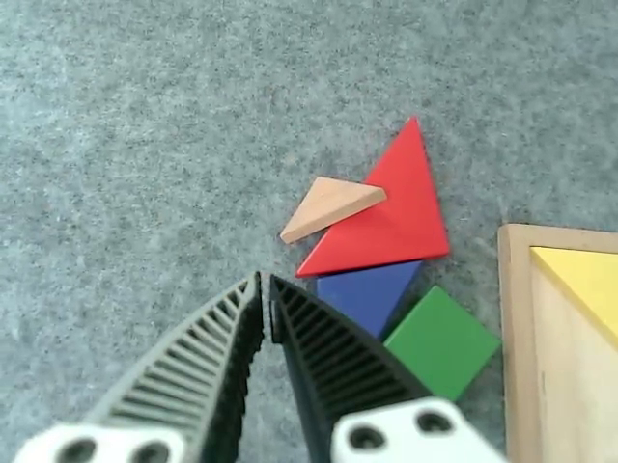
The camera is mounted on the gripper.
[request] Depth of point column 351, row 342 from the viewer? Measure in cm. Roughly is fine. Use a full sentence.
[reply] From the lens, point column 351, row 342 is about 10 cm away.
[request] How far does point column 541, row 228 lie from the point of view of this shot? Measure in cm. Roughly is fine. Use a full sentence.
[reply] From the lens, point column 541, row 228 is about 19 cm away.
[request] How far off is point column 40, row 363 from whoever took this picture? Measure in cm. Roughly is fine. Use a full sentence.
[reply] Measured from the camera, point column 40, row 363 is 18 cm away.
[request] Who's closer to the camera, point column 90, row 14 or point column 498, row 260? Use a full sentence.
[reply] Weighing point column 90, row 14 against point column 498, row 260 for camera distance, the nearer is point column 498, row 260.
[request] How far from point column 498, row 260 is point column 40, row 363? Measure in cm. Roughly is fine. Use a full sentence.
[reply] The real-world distance between point column 40, row 363 and point column 498, row 260 is approximately 20 cm.
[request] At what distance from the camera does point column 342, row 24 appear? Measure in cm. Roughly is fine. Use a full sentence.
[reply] In this image, the depth of point column 342, row 24 is roughly 23 cm.
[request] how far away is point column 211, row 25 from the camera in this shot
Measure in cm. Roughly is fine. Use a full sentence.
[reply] The camera is separated from point column 211, row 25 by 23 cm.
